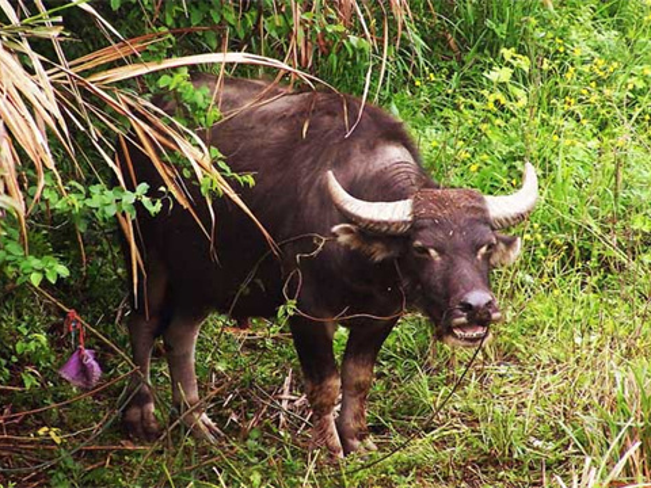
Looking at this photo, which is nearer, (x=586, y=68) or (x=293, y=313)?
(x=293, y=313)

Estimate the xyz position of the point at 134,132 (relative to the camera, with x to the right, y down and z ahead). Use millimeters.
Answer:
(-697, -409, 11339)

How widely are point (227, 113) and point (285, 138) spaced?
295 mm

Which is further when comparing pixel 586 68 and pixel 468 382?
pixel 586 68

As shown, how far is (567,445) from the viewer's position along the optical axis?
11.8 metres

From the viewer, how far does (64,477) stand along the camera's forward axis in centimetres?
1116

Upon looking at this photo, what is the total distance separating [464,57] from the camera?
16263 millimetres

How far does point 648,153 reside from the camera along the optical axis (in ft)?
50.8

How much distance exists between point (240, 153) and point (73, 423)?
126cm

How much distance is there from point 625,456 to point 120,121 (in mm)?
2111

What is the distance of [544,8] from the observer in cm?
1650

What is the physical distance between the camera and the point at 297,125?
12258 mm

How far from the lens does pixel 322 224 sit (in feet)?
38.3

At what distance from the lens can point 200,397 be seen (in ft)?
43.0

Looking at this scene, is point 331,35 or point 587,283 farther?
point 587,283

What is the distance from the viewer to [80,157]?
1236 cm

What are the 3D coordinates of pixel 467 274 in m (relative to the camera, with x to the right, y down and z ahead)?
(0.50, 0.11, 10.82)

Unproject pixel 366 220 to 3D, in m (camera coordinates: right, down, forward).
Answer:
(0.15, -0.08, 11.04)

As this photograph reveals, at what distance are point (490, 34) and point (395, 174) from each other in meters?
4.73

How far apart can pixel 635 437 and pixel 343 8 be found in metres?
2.20

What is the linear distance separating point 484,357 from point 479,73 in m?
3.28
